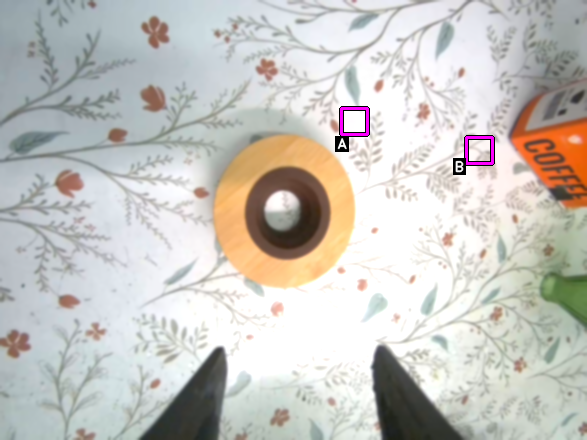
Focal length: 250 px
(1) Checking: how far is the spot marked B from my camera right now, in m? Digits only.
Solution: 0.233
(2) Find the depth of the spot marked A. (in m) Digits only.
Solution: 0.202
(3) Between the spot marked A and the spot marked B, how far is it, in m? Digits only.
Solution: 0.132
